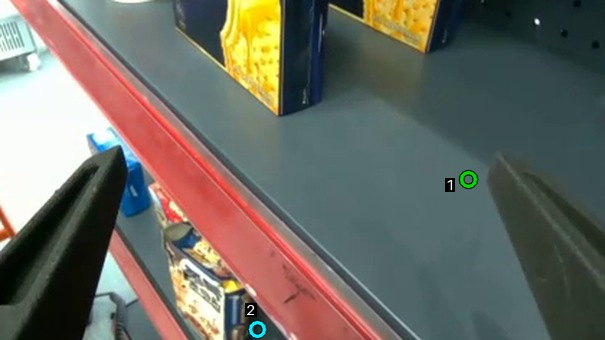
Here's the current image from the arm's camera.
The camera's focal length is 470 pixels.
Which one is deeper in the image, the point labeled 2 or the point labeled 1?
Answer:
point labeled 2
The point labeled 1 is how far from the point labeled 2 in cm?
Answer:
38.0
